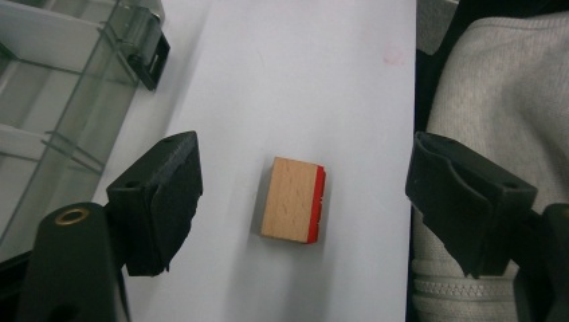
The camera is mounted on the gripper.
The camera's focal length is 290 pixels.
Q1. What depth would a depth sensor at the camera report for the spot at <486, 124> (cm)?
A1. 18.9 cm

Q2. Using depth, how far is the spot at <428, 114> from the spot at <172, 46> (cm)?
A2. 17.9 cm

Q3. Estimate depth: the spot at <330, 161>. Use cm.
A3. 15.3 cm

